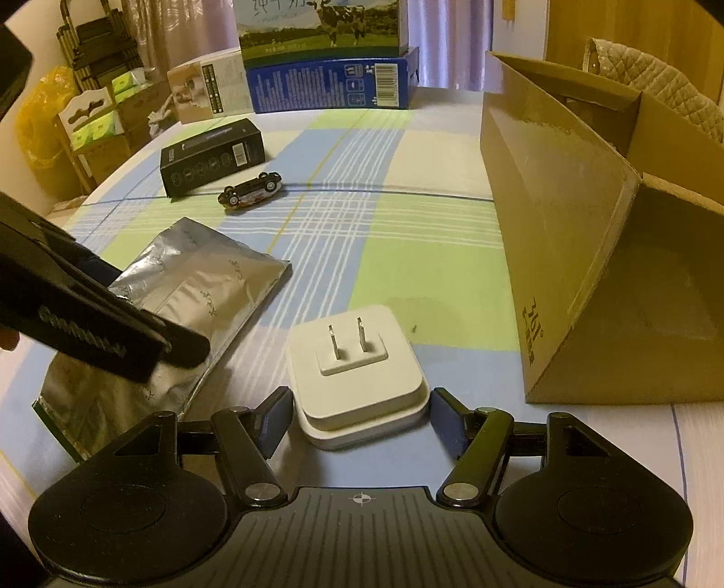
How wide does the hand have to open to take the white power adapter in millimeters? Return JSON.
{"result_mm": 51}
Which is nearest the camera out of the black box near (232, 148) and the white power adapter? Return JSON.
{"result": "white power adapter"}
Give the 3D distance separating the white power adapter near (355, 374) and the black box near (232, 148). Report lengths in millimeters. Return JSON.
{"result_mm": 337}
